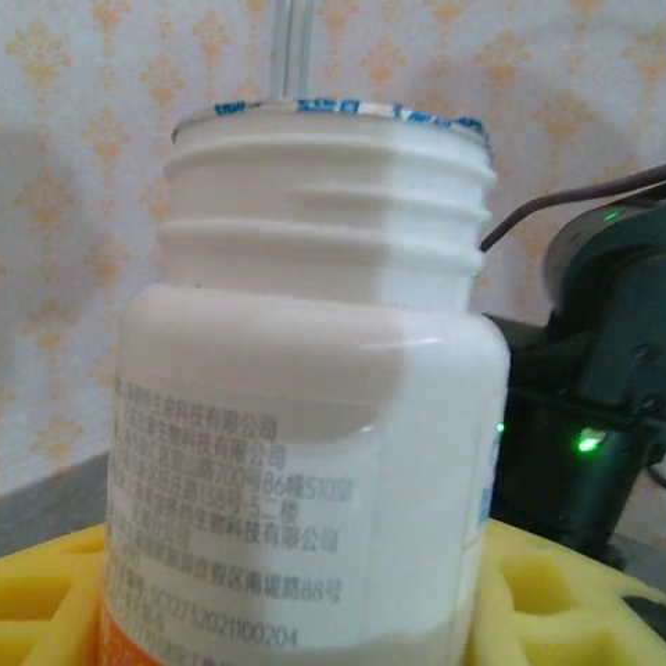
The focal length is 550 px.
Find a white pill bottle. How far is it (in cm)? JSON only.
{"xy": [311, 385], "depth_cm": 5.0}
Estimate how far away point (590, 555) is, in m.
0.23
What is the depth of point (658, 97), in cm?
51.6
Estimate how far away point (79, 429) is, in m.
0.60
